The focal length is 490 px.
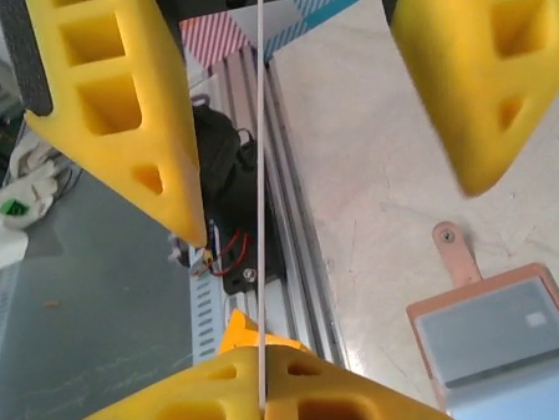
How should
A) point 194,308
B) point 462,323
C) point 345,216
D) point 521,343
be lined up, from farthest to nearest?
point 194,308
point 345,216
point 462,323
point 521,343

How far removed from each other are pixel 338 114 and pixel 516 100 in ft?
1.60

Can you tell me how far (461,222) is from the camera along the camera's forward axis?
42.6 centimetres

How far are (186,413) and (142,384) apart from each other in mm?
484

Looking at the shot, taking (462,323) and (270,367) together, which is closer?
(270,367)

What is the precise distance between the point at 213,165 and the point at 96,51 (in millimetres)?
363

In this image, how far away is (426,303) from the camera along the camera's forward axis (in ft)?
1.32

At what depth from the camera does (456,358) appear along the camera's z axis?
1.210ft

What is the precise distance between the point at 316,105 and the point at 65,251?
429 mm

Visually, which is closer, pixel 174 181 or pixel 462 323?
pixel 174 181

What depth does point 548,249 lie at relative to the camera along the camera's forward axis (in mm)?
378

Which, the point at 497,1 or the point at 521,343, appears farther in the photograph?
the point at 521,343

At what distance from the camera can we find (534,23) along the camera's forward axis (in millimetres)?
90

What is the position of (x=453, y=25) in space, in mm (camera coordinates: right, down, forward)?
(33, -35, 92)

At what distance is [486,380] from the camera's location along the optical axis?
0.35m

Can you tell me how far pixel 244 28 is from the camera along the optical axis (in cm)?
73.1

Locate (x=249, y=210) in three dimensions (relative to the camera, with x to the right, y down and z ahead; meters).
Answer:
(-0.032, 0.000, 0.521)

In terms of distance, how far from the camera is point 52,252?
2.399ft

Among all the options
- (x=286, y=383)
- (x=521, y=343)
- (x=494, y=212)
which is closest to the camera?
(x=286, y=383)

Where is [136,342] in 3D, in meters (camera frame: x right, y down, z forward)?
(-0.162, 0.149, 0.549)

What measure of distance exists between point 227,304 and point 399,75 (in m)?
0.32

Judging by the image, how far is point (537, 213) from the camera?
39.6cm
